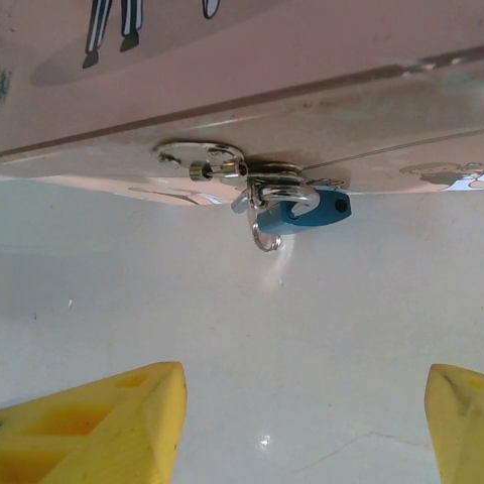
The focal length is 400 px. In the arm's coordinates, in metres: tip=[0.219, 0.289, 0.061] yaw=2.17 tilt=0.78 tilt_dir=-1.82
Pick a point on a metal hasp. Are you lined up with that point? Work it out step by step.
Metal hasp: pixel (203, 157)
Spot straight below the gripper: (386, 352)
Error right in the image: about -0.012 m
Error up in the image: about 0.051 m
Image right, in the arm's axes = (cos(yaw), sin(yaw)) = (cos(2.17), sin(2.17)) = (-0.564, 0.826)
Image up, in the arm's axes = (-sin(yaw), cos(yaw)) = (-0.826, -0.564)
Move = error right * image right + error up * image up = -0.012 * (-0.564, 0.826) + 0.051 * (-0.826, -0.564) = (-0.035, -0.039) m
Target = tip + move = (0.219, 0.289) + (-0.035, -0.039) = (0.184, 0.250) m
Length of the move = sqrt((-0.035)^2 + (-0.039)^2) = 0.052 m
Lined up (within 0.02 m)? 0.052 >= 0.02, so no
